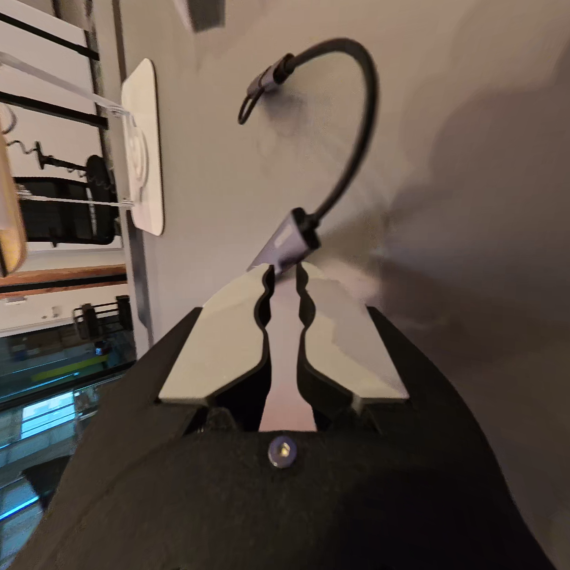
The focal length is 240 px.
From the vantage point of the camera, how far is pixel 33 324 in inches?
120.96

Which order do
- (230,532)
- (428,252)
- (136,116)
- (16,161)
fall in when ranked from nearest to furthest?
(230,532)
(428,252)
(136,116)
(16,161)

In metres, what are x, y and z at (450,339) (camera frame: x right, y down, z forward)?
(0.077, 0.025, 0.111)

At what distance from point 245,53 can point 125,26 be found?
34.1cm

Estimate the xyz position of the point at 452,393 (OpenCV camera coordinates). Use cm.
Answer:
(4.4, 2.9, 6.3)

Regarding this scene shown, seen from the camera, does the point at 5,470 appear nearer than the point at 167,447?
No

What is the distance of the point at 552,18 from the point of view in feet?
0.253

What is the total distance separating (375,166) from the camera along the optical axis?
0.408ft

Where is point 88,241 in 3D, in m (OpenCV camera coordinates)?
(-1.401, -0.311, 1.716)

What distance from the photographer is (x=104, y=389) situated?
3.656 meters

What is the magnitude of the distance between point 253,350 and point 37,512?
6.797 m

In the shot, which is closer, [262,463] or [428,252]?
[262,463]

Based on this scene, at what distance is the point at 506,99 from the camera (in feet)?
0.286

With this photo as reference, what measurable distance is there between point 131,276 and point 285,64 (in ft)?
1.887

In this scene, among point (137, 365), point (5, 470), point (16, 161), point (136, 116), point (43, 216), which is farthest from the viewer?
point (5, 470)

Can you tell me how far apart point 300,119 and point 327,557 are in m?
0.189

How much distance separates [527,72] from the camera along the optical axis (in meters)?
0.083

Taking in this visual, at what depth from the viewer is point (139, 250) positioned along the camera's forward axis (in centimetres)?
48.9

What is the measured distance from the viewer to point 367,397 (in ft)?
0.206

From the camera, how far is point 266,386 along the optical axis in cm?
7.8

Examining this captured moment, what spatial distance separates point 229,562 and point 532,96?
150mm

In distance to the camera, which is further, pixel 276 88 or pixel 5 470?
pixel 5 470

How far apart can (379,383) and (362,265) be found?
3.29 inches
